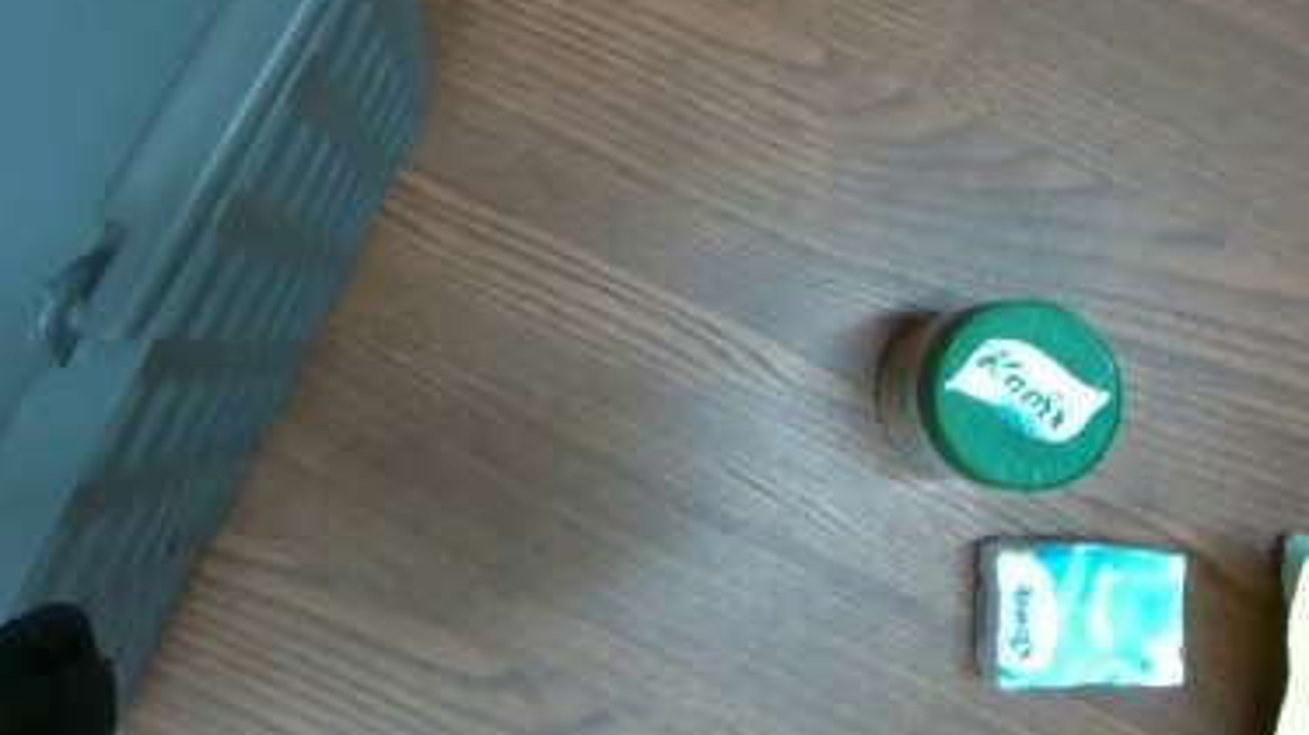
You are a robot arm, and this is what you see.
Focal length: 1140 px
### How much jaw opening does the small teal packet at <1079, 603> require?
Around 2.1 in across.

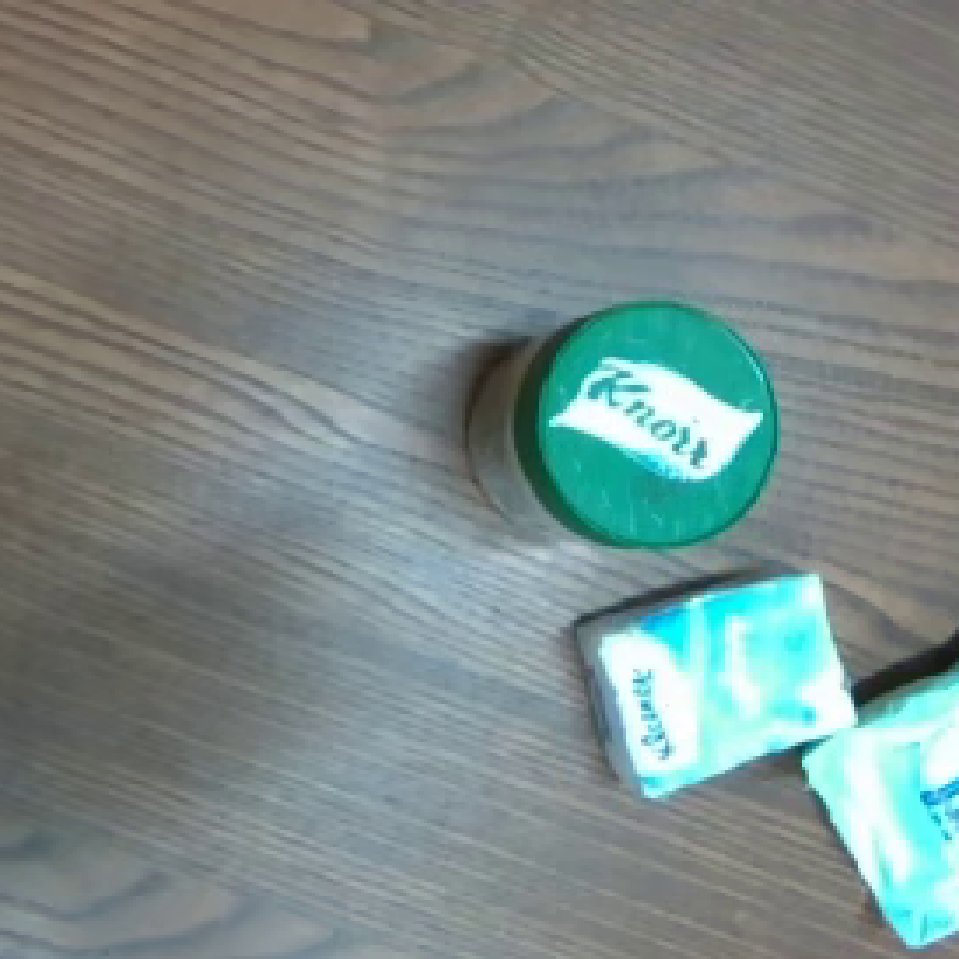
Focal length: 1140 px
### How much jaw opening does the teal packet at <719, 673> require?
Around 2.1 in across.

